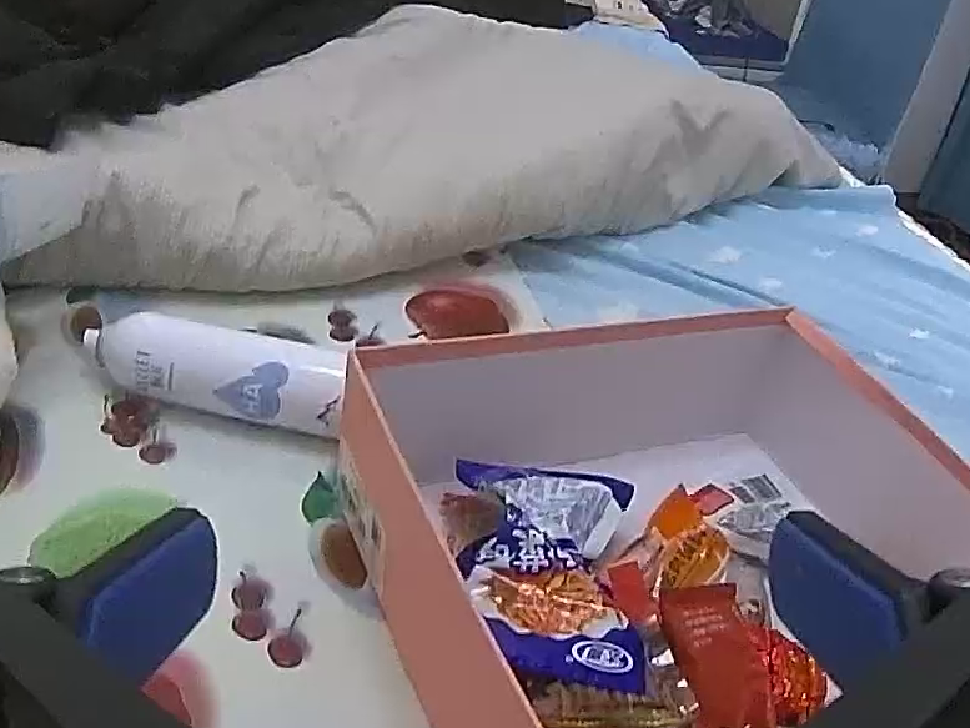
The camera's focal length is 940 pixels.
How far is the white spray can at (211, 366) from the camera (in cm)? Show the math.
True size ≈ 6.0 cm
Edges: (203, 413), (218, 326)
Size in the image = √((218 − 203)² + (413 − 326)²) = 88 px
Depth = focal length × true size ÷ size in the image = 940 × 6.0 ÷ 88 = 64.1 cm
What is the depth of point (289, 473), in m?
0.60
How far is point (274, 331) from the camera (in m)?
0.72
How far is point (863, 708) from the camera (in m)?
0.07
